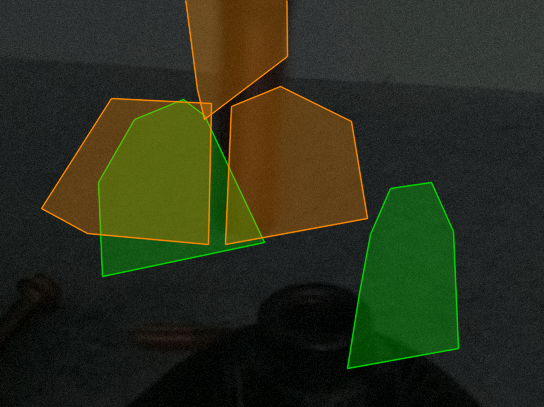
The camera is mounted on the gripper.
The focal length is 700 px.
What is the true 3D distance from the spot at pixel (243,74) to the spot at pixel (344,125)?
About 0.359 metres

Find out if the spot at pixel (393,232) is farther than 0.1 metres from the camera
Yes

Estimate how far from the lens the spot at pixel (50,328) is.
About 0.333 metres

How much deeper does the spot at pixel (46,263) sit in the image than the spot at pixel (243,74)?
About 0.285 metres

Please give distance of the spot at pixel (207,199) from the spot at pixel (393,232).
About 0.111 metres

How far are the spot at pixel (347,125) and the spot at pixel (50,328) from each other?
About 0.212 metres

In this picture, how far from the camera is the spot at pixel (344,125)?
About 0.445 metres

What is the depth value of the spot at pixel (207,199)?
About 0.402 metres

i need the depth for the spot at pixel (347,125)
About 0.444 metres

